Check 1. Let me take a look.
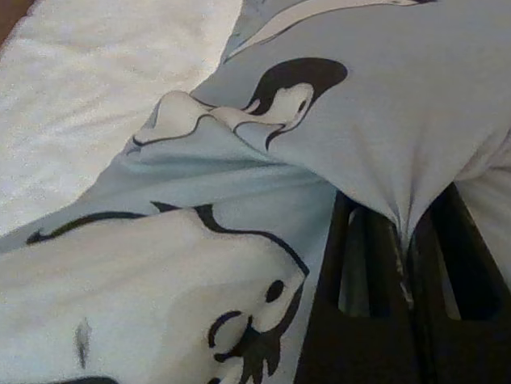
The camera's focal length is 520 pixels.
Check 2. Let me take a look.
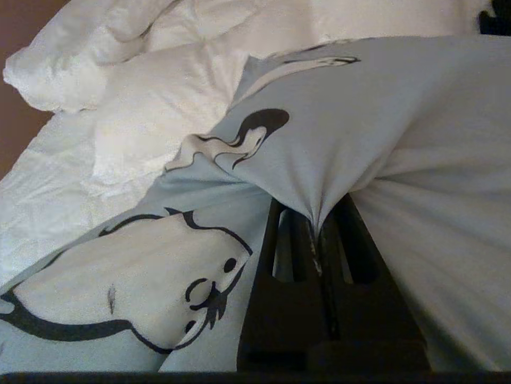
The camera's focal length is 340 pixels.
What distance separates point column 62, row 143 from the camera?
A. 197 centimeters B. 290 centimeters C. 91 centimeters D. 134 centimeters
D
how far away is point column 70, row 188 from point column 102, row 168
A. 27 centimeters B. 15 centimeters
B
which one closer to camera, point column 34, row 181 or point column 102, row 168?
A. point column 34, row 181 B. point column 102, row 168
B
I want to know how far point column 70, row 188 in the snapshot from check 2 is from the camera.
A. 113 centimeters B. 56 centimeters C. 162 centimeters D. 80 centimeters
A
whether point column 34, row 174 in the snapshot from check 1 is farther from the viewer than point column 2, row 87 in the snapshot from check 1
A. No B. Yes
A
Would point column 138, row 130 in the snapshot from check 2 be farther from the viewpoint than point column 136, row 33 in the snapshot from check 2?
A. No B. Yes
A
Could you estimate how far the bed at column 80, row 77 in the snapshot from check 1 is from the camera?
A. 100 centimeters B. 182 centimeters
A
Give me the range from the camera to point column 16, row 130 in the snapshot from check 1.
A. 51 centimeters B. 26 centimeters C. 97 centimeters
C
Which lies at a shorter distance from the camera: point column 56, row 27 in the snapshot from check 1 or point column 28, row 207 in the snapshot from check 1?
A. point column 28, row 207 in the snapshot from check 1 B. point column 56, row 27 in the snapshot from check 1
A
